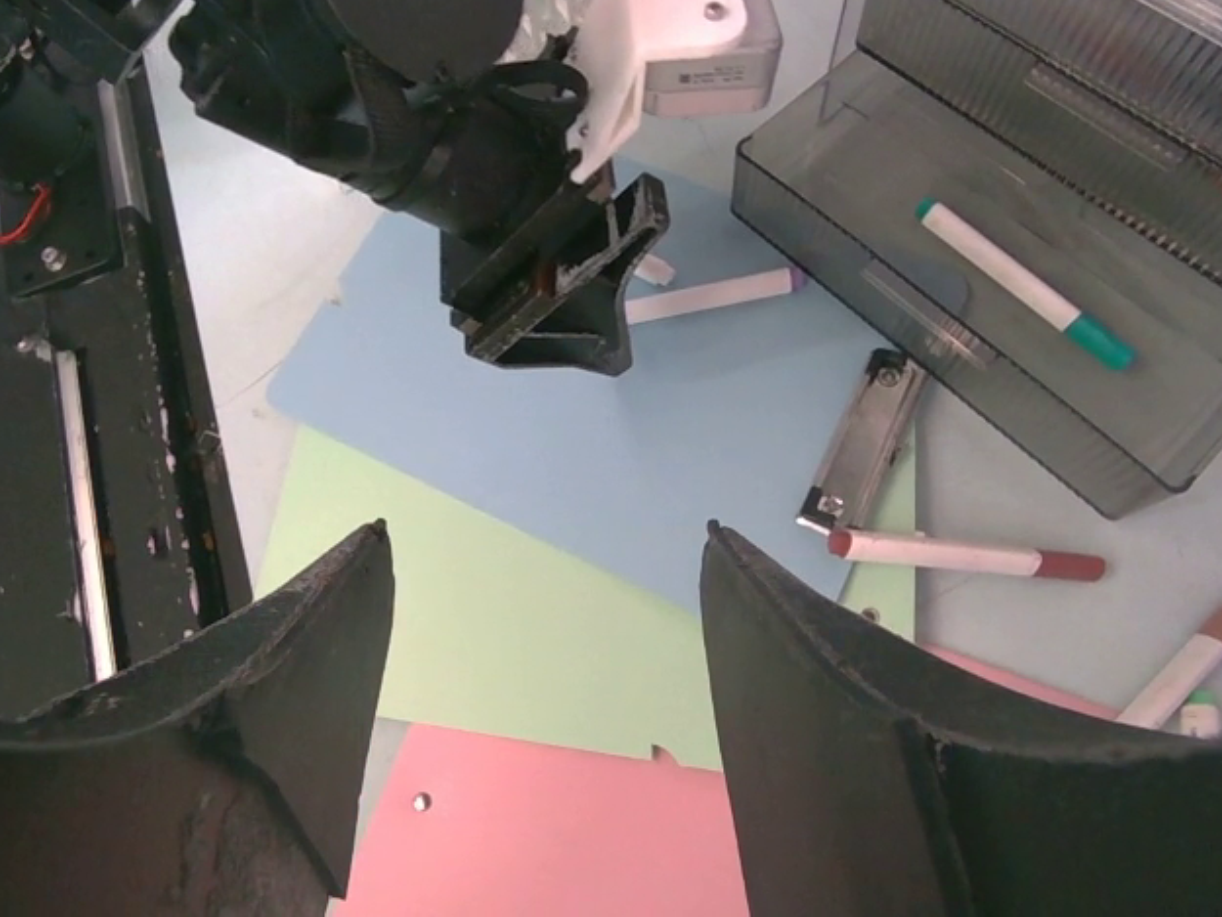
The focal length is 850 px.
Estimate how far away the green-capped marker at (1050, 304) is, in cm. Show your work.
Real size ≈ 12.2 cm
Edge pixels: (920, 206), (1129, 364)
Apparent size = sqrt((1129 - 920)^2 + (364 - 206)^2) = 262 px
Distance from the camera = focal length * real size / apparent size = 850 * 12.2 / 262 = 39.6 cm
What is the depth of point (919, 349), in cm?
39.8
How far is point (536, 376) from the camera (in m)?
0.436
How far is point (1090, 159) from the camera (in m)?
0.351
